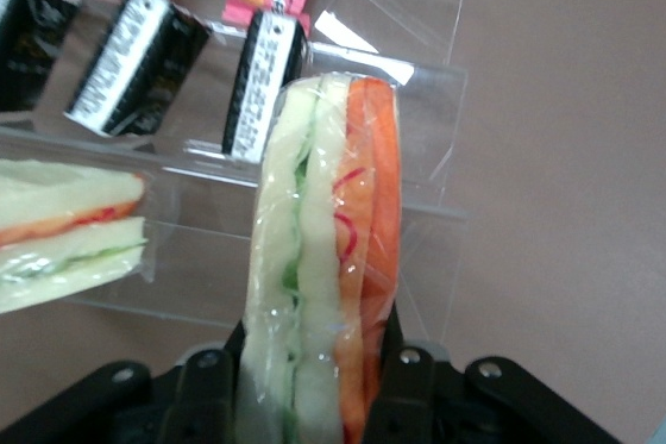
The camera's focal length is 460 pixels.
Input: Along whichever side is longest, how long is the small black packet at x=152, y=44?
Output: 7.3 centimetres
Input: How far is the small black packet at x=152, y=44 from where the picture was taken?
Output: 22.3 centimetres
Input: How wide must the gripper open to fit around the small black packet at x=152, y=44?
Output: 4.7 centimetres
